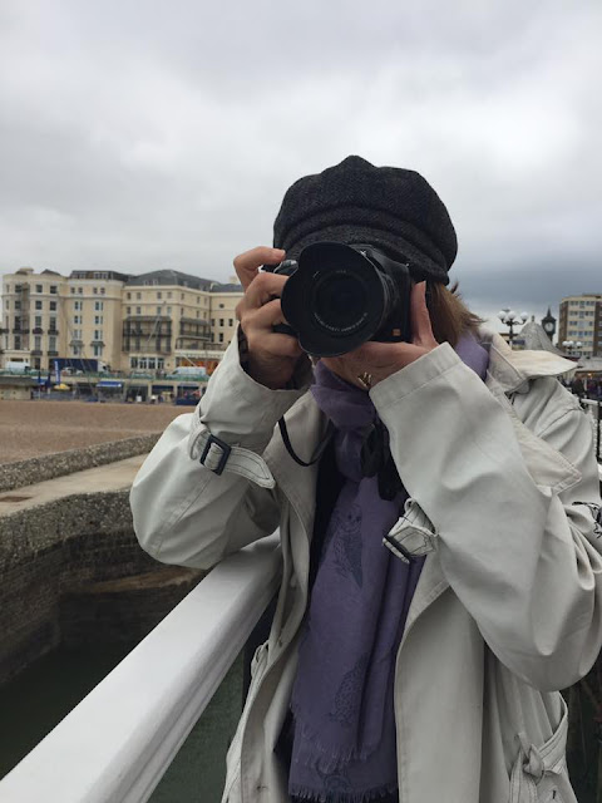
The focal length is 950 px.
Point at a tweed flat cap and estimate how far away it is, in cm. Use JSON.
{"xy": [370, 216], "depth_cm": 134.0}
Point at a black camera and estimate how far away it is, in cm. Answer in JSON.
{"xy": [344, 297], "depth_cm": 120.8}
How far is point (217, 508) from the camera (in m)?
1.383
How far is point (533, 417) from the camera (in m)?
1.307
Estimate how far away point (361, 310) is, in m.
1.190
